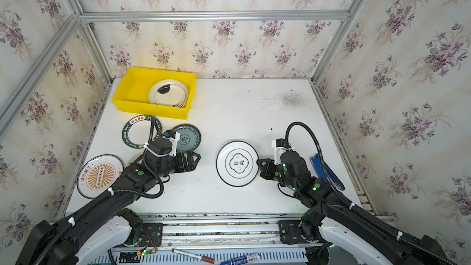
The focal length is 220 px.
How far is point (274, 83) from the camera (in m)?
1.250
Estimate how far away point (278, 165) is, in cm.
74.1
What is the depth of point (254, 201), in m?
0.824
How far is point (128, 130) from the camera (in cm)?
100.6
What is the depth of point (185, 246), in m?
0.727
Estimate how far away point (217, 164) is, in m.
0.900
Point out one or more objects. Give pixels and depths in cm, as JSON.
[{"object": "yellow plastic bin", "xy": [161, 93], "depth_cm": 110.9}, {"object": "aluminium rail base", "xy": [163, 240], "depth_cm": 73.1}]
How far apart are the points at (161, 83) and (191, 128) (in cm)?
30.7
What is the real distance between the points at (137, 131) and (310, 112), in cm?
85.7
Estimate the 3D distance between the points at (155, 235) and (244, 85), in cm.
83.6
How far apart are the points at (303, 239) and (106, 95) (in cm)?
112.6
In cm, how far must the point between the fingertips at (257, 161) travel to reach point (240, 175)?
8.9
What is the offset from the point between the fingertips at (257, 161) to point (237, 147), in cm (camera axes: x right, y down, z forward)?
-6.8, -4.0, 6.5
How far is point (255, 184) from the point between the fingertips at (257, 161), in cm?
10.3
